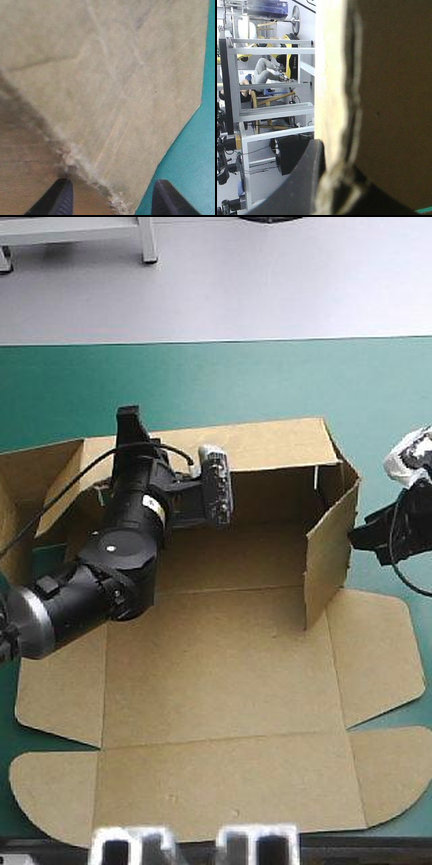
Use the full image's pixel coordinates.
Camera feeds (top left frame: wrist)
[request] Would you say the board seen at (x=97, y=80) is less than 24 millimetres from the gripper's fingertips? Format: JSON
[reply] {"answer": false}
